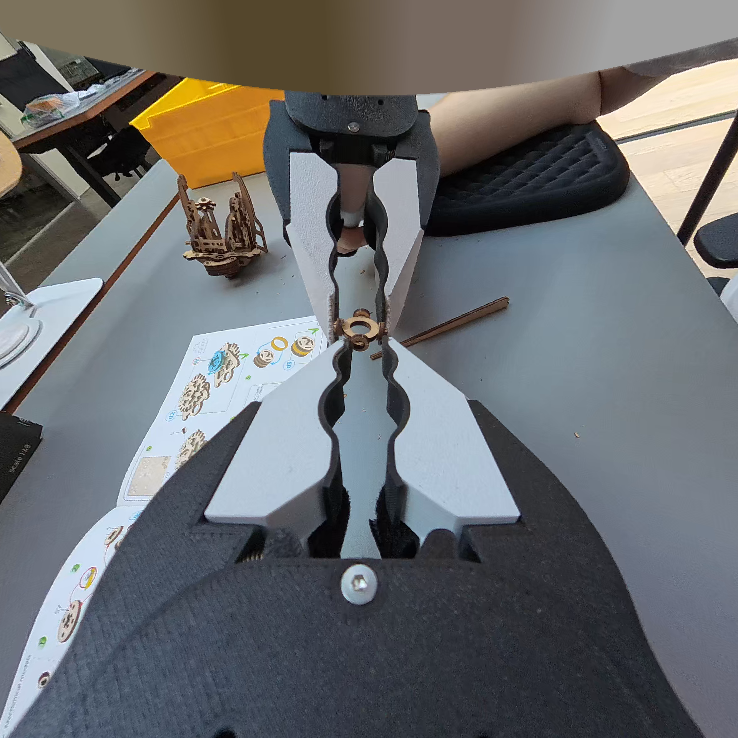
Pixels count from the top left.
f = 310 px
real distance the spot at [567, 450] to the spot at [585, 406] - 1 inch
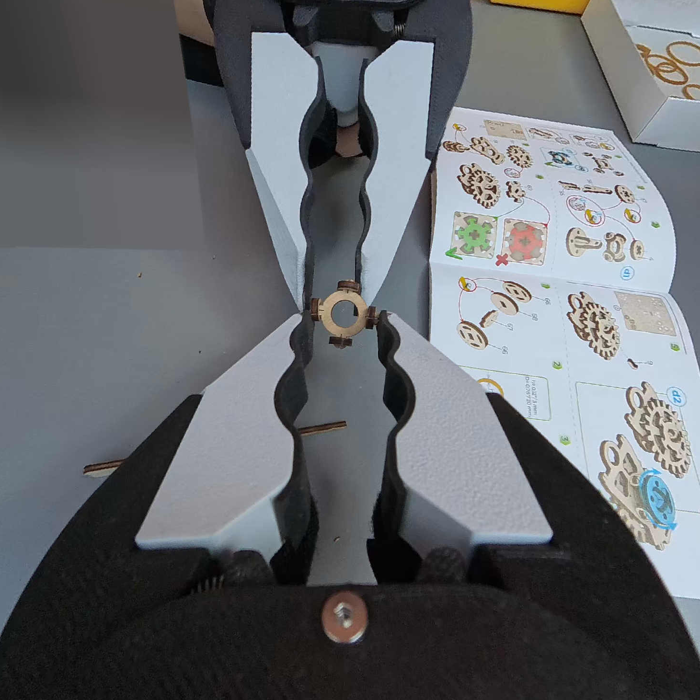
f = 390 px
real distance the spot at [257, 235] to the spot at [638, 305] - 9 inches
